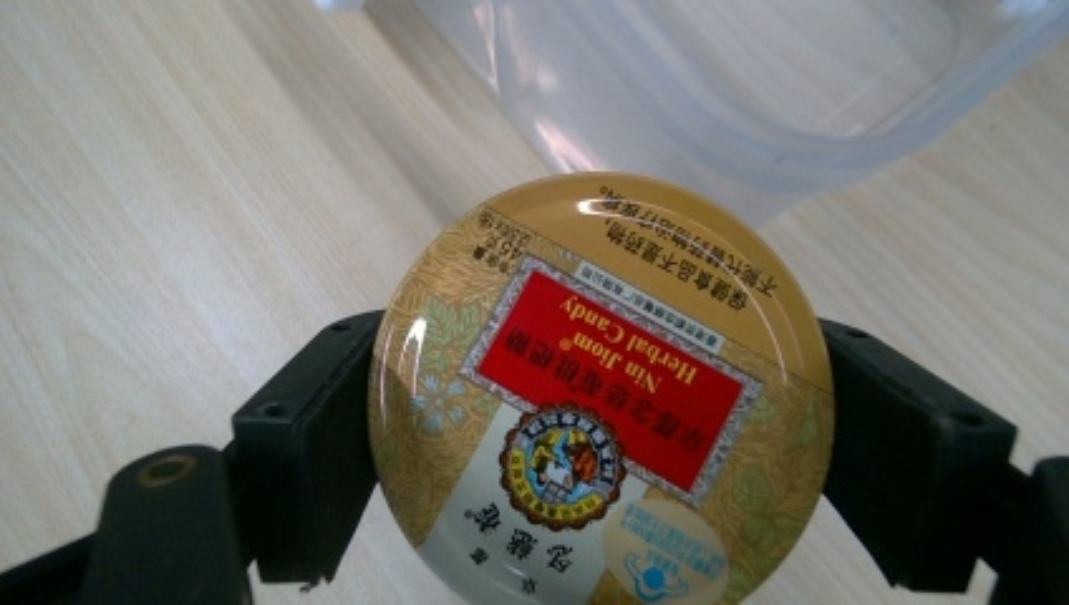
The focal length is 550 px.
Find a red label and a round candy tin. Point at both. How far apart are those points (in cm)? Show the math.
Red label: pixel (568, 354), depth: about 7.8 cm
Round candy tin: pixel (603, 409), depth: about 7.7 cm
Difference in the image plane: about 0.9 cm
Depth difference = 7.8 - 7.7 = 0.1 cm
Straight-line distance = sqrt(difference in the image plane^2 + depth difference^2) = sqrt(0.9^2 + 0.1^2) = 0.9 cm
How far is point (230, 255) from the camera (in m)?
0.20
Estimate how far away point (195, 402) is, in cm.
18.5
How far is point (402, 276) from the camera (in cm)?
19.6
